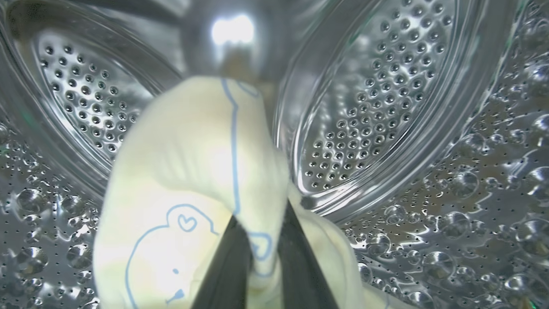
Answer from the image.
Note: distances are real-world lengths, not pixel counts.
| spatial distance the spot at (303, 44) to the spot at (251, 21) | 2.1in |
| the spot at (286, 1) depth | 8.9in |
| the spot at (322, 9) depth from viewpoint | 9.1in |
